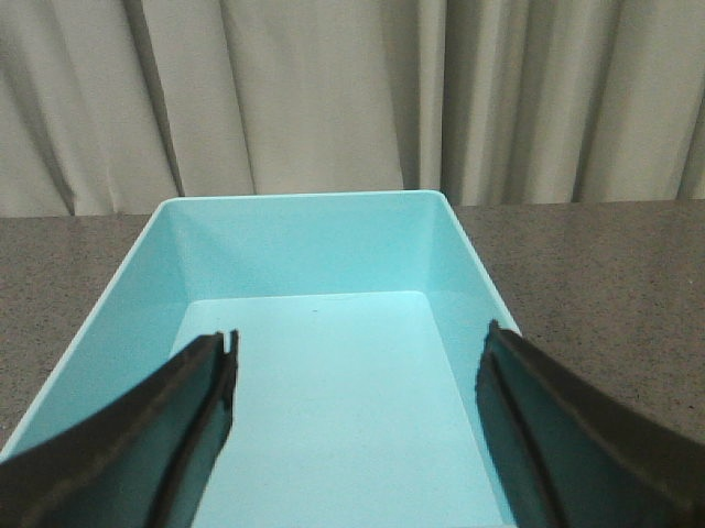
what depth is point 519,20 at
Depth: 60.8 cm.
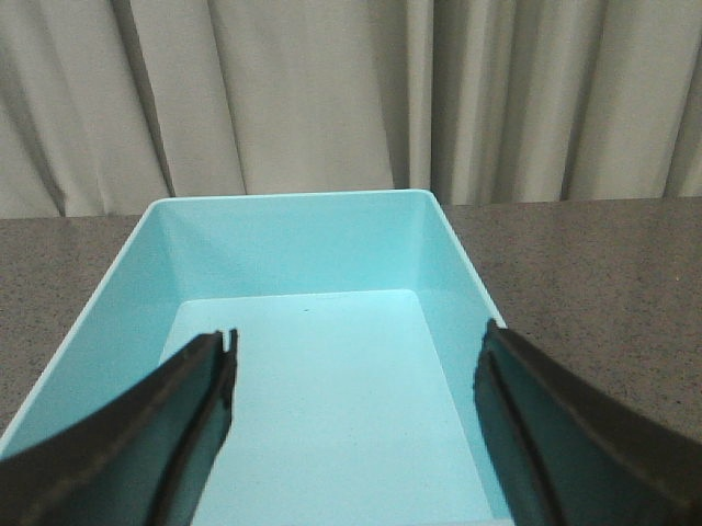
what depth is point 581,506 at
Depth: 7.5 cm.
